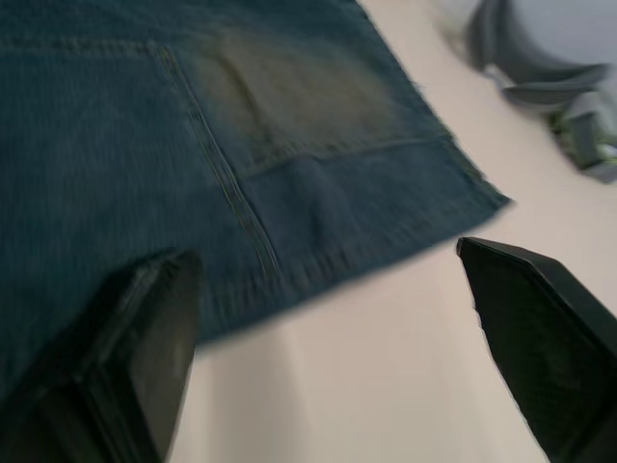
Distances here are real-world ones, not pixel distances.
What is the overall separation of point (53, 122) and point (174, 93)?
0.059 meters

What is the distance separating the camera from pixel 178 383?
7.6cm

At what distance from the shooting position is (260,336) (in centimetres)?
14.1

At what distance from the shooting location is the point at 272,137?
0.664ft

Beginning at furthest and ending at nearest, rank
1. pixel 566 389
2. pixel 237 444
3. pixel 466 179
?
pixel 466 179, pixel 237 444, pixel 566 389

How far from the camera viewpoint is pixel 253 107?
0.211m

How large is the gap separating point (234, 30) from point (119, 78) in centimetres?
9.7

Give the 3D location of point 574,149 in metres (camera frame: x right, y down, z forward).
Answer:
(0.300, -0.089, 0.422)

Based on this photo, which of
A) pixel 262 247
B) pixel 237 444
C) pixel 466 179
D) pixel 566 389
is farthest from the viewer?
pixel 466 179

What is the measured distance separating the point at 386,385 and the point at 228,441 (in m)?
0.065

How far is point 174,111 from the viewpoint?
18.2 centimetres

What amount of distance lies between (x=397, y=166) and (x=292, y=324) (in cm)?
14.0

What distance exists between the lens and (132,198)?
0.146 metres

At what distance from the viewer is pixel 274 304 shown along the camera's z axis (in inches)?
5.91

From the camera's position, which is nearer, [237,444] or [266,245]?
[237,444]

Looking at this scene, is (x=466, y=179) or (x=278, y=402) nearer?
(x=278, y=402)

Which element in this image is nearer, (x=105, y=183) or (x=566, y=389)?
(x=566, y=389)

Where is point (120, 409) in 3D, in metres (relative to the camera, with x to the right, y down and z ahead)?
(-0.028, 0.027, 0.057)

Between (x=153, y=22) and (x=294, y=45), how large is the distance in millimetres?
100

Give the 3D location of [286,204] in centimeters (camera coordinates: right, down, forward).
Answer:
(-1.0, -1.2, 18.1)

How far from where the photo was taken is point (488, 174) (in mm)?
294

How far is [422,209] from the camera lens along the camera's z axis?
0.758 ft

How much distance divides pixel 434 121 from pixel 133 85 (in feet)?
0.721
